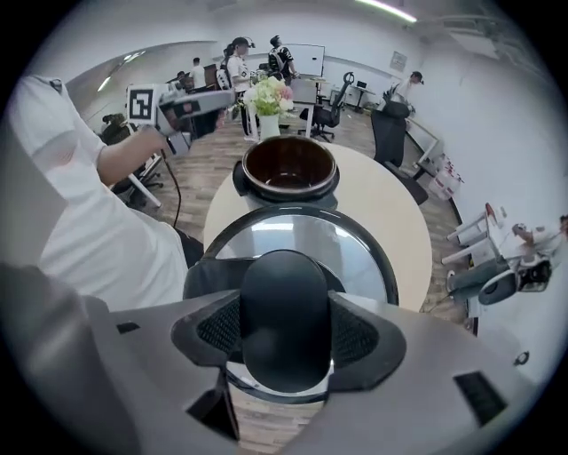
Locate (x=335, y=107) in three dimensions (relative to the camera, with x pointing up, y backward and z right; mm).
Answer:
(1654, -1438, 694)

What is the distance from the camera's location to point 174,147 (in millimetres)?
204

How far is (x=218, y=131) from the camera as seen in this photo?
90.67 inches

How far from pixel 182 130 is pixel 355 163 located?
0.750 m

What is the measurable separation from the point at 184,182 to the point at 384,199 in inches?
88.59

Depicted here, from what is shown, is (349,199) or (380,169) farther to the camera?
(380,169)

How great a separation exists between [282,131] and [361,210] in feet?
8.034

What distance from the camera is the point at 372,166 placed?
640 mm

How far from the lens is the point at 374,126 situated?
90.6cm

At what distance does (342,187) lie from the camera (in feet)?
1.830

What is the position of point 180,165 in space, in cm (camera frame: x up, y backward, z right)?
(102.2, -179.0, -177.4)

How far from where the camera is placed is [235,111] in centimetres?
288.4

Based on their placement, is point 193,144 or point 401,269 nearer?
point 401,269

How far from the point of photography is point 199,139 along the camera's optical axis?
216.4cm

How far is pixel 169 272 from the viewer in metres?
0.339

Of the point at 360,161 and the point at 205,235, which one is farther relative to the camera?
the point at 360,161

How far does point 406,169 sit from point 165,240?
3303 millimetres
